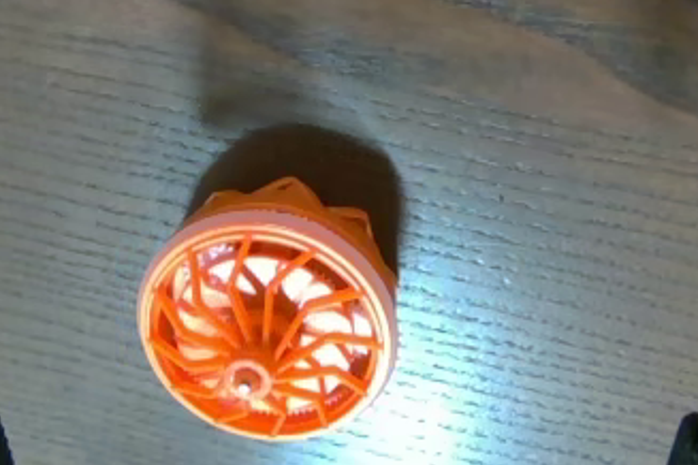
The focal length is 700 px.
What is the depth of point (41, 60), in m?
0.142
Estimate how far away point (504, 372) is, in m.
0.158
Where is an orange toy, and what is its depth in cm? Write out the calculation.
Position in the image: (270, 280)
Edge pixels: (139, 316), (393, 305)
Apparent size = √((393 - 139)² + (316 - 305)²) = 254 px
Physical size ≈ 4.9 cm
Depth = focal length × physical size / apparent size = 700 × 4.9 / 254 = 13.5 cm
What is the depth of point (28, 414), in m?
0.180
